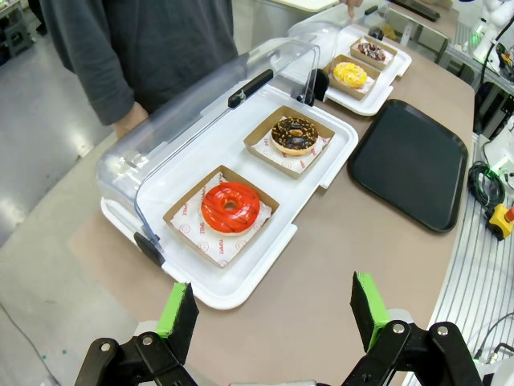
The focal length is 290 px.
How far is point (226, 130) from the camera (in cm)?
58.7
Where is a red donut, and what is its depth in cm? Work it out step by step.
Position in the image: (230, 205)
Opposite edges: (205, 195), (255, 220)
Size in pixels = √((255 - 205)² + (220 - 195)²) = 56 px
Actual size ≈ 9.0 cm
Distance = focal length · actual size / size in pixels = 290 · 9.0 / 56 = 46.6 cm
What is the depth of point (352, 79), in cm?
68.8
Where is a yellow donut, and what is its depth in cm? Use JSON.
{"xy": [348, 74], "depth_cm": 69.5}
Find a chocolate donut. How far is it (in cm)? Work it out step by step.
Position in the image: (293, 136)
Opposite edges: (271, 136), (317, 136)
Size in pixels = 317 - 271 = 46 px
Actual size ≈ 9.3 cm
Distance = focal length · actual size / size in pixels = 290 · 9.3 / 46 = 58.6 cm
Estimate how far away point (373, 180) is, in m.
0.56
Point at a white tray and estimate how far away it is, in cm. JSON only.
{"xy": [223, 289], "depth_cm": 41.8}
